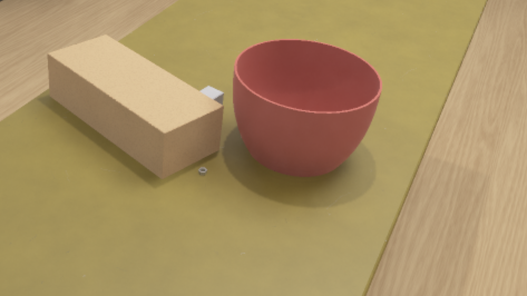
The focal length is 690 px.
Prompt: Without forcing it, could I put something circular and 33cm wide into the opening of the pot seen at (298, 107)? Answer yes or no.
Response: no

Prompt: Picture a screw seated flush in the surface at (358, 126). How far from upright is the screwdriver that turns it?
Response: 85°

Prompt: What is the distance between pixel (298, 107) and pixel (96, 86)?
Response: 29cm

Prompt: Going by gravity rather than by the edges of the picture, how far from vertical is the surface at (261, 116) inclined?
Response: 3°

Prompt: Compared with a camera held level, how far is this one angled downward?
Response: 35°

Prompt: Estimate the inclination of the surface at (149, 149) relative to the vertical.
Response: 0°

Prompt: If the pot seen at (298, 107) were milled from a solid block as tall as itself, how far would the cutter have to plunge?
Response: 11cm

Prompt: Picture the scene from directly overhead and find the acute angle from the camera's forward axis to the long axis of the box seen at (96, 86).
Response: 53°

